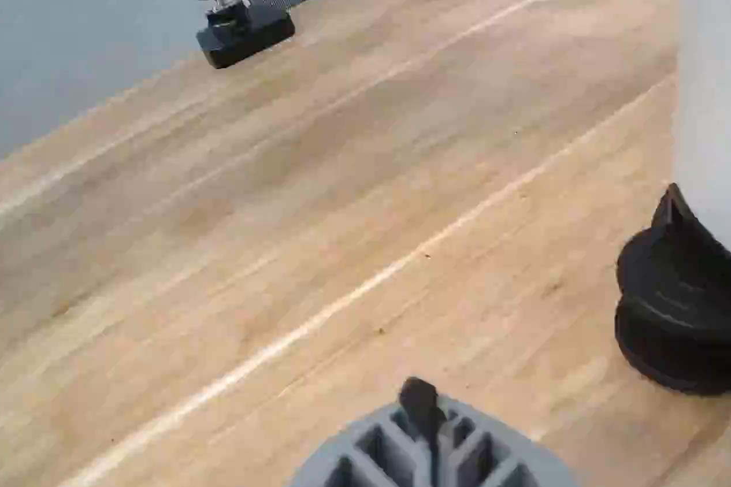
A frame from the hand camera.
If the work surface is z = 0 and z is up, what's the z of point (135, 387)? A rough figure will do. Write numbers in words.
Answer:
Zero inches
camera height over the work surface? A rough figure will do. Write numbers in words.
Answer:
Seven inches
